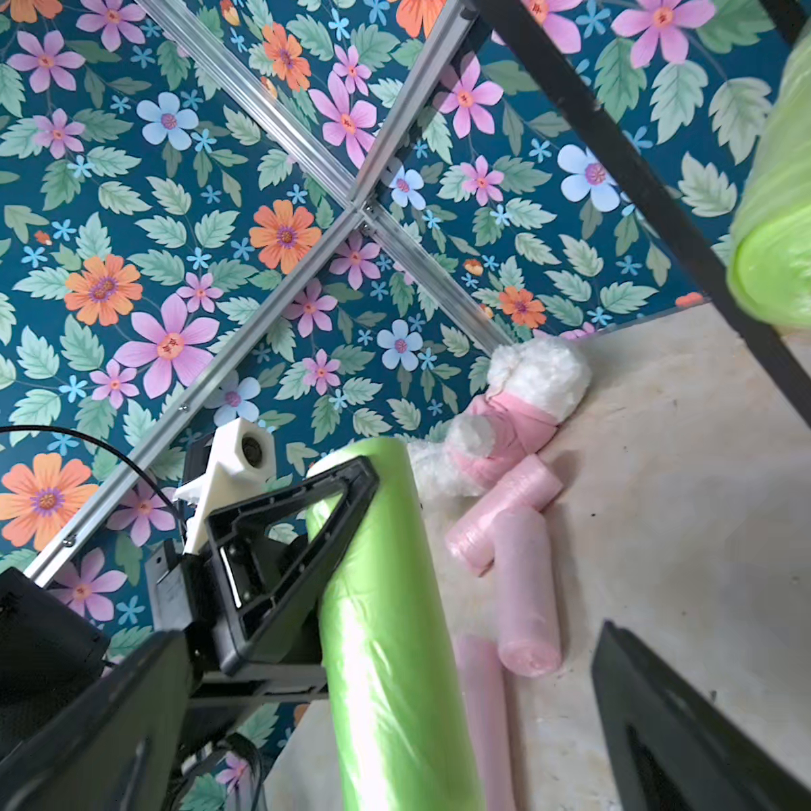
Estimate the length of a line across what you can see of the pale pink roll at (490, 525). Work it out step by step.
True size ~ 12.9 cm
Edge pixels: (459, 560), (545, 466)
Apparent size = sqrt((545 - 459)**2 + (560 - 466)**2) = 127 px
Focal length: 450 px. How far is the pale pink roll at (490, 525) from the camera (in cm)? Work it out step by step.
Depth = focal length * true size / apparent size = 450 * 12.9 / 127 = 45.7 cm
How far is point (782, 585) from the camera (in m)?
0.275
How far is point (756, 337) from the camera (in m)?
0.187
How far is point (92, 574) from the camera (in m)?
0.634
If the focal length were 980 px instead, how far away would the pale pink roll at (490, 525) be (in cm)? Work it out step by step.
Depth = focal length * true size / apparent size = 980 * 12.9 / 127 = 99.5 cm
